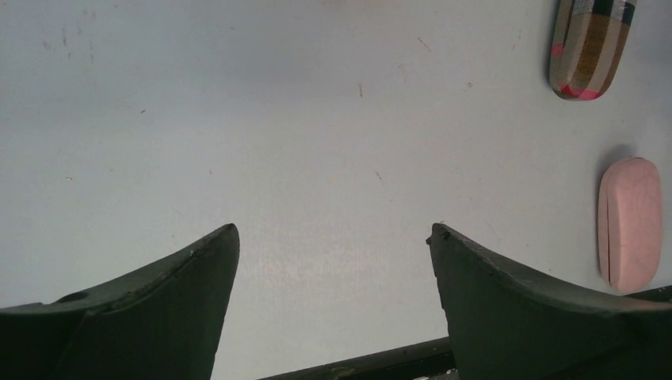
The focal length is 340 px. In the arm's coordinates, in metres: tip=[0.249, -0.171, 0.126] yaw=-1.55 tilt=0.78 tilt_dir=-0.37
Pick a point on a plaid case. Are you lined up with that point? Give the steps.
Plaid case: at (593, 21)
Going straight down, the gripper lands at: (280, 189)
Offset right in the picture ≈ 0.263 m
Offset up in the picture ≈ 0.136 m
Picture right, in the arm's axes = (cos(yaw), sin(yaw)) = (cos(-1.55), sin(-1.55)) = (0.021, -1.000)
Picture up, in the arm's axes = (-sin(yaw), cos(yaw)) = (1.000, 0.021)
Move = offset right × picture right + offset up × picture up = 0.263 × (0.021, -1.000) + 0.136 × (1.000, 0.021) = (0.142, -0.260) m
New position = tip + move = (0.249, -0.171) + (0.142, -0.260) = (0.391, -0.431) m
Distance to move = √(0.142² + (-0.260)²) = 0.296 m
Lined up (within 0.02 m)? 0.296 ≥ 0.02, so no
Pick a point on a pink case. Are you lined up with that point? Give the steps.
Pink case: at (631, 194)
Going straight down, the gripper lands at: (280, 189)
Offset right in the picture ≈ 0.370 m
Offset up in the picture ≈ -0.023 m
Picture right, in the arm's axes = (cos(yaw), sin(yaw)) = (cos(-1.55), sin(-1.55)) = (0.021, -1.000)
Picture up, in the arm's axes = (-sin(yaw), cos(yaw)) = (1.000, 0.021)
Move = offset right × picture right + offset up × picture up = 0.370 × (0.021, -1.000) + (-0.023) × (1.000, 0.021) = (-0.015, -0.370) m
New position = tip + move = (0.249, -0.171) + (-0.015, -0.370) = (0.234, -0.541) m
Distance to move = √((-0.015)² + (-0.370)²) = 0.370 m
Lined up (within 0.02 m)? 0.370 ≥ 0.02, so no
